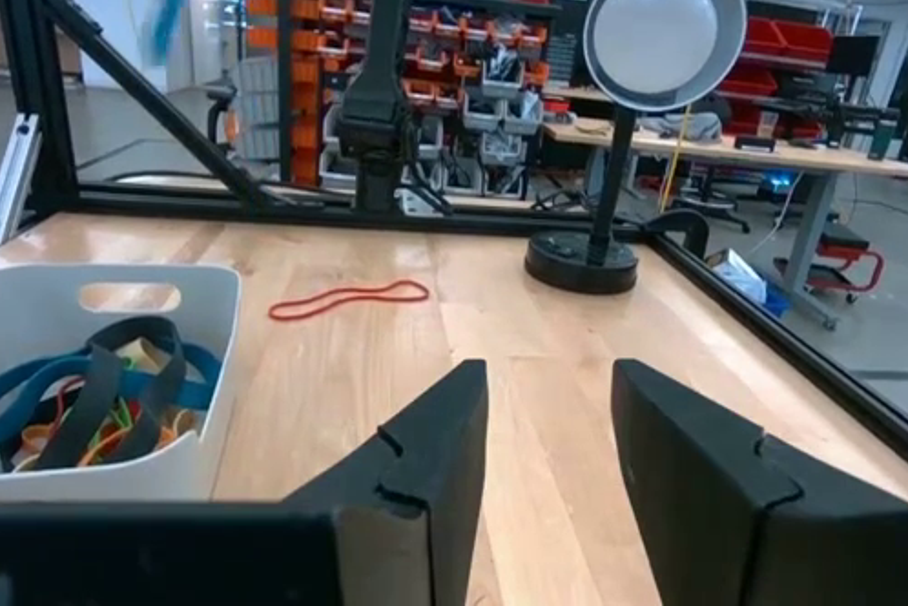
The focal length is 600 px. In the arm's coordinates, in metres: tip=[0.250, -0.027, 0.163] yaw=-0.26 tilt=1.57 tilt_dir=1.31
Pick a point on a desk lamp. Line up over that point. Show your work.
Desk lamp: pixel (666, 11)
Going straight down, the gripper lands: below the picture
Gap right in the picture ≈ 0.115 m
Gap up in the picture ≈ 0.402 m
Picture right, in the arm's axes = (cos(yaw), sin(yaw)) = (cos(-0.26), sin(-0.26)) = (0.966, -0.257)
Picture up, in the arm's axes = (-sin(yaw), cos(yaw)) = (0.257, 0.966)
Move = gap right × picture right + gap up × picture up = 0.115 × (0.966, -0.257) + 0.402 × (0.257, 0.966) = (0.214, 0.359) m
Target = tip + move = (0.250, -0.027) + (0.214, 0.359) = (0.464, 0.332) m
Distance to move = √(0.214² + 0.359²) = 0.418 m
Already lined up (within 0.02 m)? 0.418 ≥ 0.02, so no
